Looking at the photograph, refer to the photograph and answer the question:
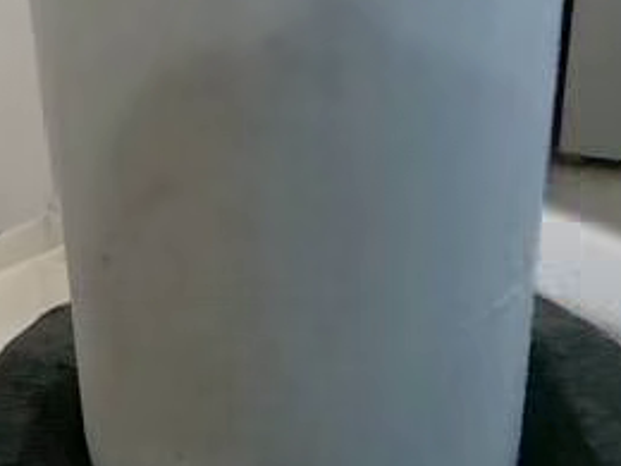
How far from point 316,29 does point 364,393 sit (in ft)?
0.069

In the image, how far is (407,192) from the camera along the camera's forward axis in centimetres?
5.6

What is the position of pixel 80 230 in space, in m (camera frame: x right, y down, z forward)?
(-0.015, 0.000, 0.060)

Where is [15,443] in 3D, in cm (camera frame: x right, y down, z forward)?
(-2.0, 1.4, 6.4)

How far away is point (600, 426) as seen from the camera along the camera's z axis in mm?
66

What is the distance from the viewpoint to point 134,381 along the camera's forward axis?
60mm

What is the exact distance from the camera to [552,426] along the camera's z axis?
6.8 centimetres

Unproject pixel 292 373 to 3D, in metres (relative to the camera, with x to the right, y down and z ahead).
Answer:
(-0.001, 0.008, 0.057)

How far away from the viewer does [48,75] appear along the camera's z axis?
2.32 inches

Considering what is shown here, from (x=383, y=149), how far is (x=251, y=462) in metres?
0.020

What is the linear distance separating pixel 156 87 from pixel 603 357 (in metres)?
0.039

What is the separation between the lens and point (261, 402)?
0.057m

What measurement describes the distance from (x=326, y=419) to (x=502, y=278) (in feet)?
0.046

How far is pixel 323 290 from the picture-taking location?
0.183 feet

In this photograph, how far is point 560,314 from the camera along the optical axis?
3.15 inches

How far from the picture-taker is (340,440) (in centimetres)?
5.8
